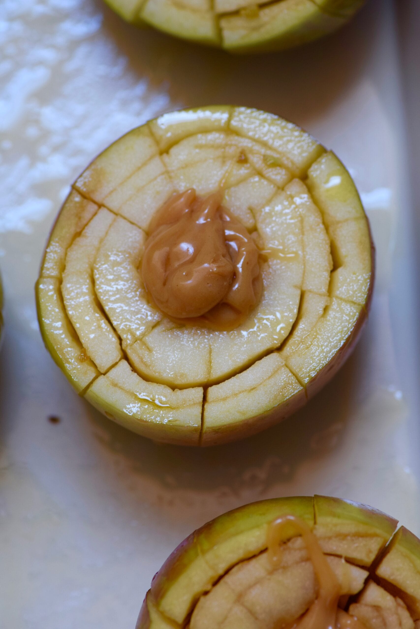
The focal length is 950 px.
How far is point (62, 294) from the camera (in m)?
0.223
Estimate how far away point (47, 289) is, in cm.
22.3
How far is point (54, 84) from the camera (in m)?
0.266
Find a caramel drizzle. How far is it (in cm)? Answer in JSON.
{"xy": [201, 262], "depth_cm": 21.2}
